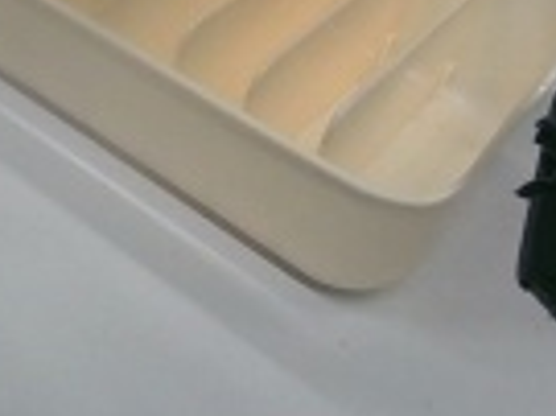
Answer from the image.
How far are the surface at 290,352 and the tray at 245,162 from each other?
A. 2.2 inches
B. 1.3 inches
-> A
How far from the surface at 199,343 is the surface at 2,113?
A. 1.7 inches
B. 2.8 inches
C. 4.4 inches
-> C
Does the surface at 183,117 fall at a range of less than 20 inches from the camera?
A. Yes
B. No
-> A
Estimate how far from the lens the tray at 245,162 is.
A. 10.5 inches
B. 74.9 inches
C. 38.9 inches
D. 20.2 inches
-> A
Guess how far the surface at 2,113 is from the lens.
A. 7.0 inches
B. 12.0 inches
C. 20.4 inches
-> B
i need the depth for the surface at 199,343
A. 19.0 inches
B. 10.3 inches
-> B
